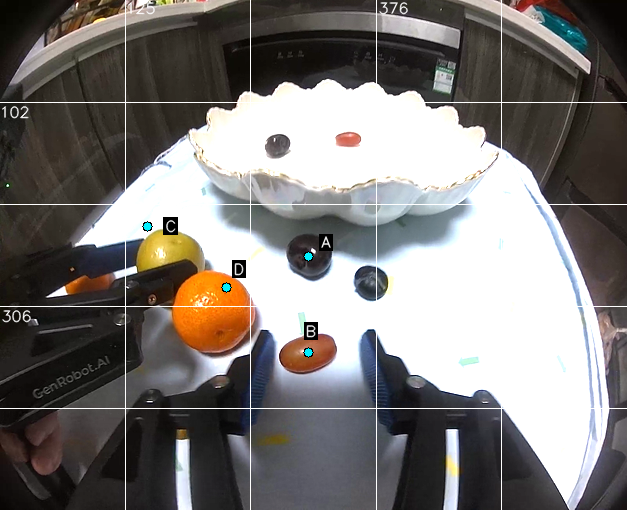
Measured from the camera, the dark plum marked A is 0.141 metres away.
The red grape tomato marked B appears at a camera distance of 0.110 metres.
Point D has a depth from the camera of 0.109 metres.
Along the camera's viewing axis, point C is 0.189 metres out.
